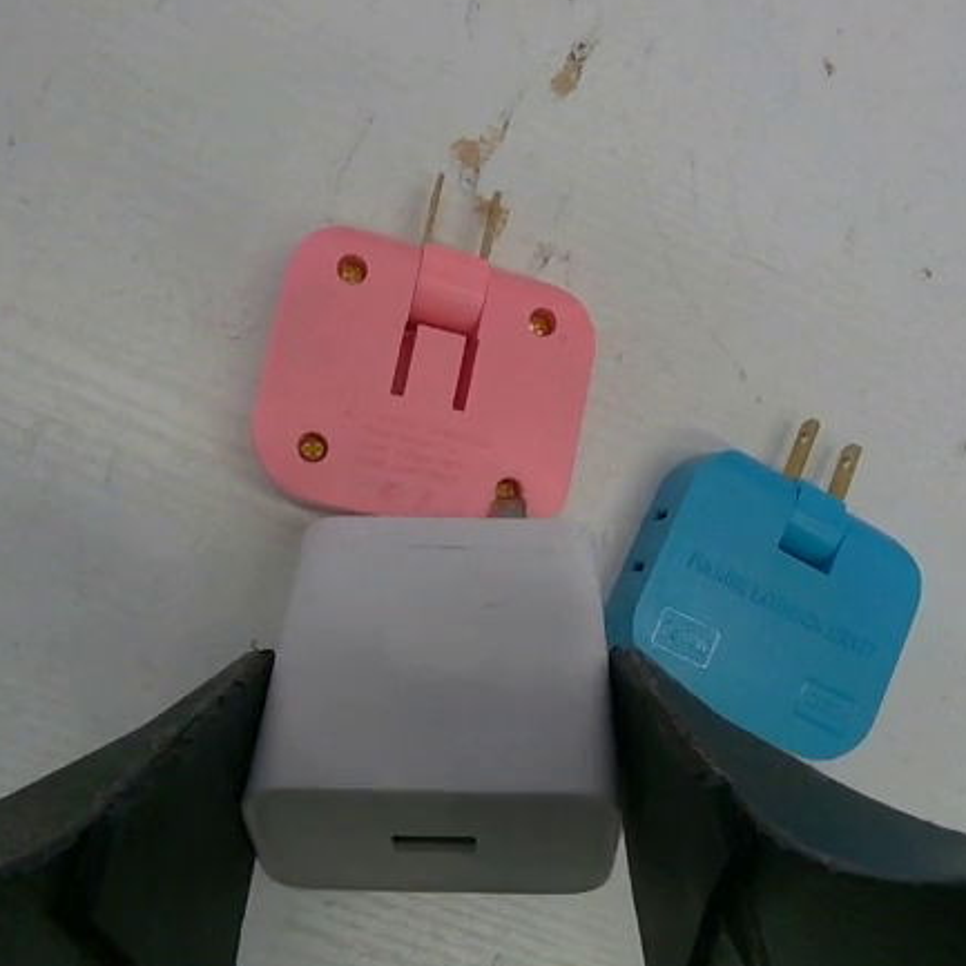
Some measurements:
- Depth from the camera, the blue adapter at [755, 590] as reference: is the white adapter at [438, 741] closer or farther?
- Closer
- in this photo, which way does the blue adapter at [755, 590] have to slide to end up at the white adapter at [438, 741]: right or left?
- Left
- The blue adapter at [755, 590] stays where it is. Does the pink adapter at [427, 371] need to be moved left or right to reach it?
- Right
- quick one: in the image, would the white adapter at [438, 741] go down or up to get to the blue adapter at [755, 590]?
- Up
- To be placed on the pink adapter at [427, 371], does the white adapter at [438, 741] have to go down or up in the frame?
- Up
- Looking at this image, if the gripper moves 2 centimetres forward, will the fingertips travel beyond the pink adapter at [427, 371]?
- No
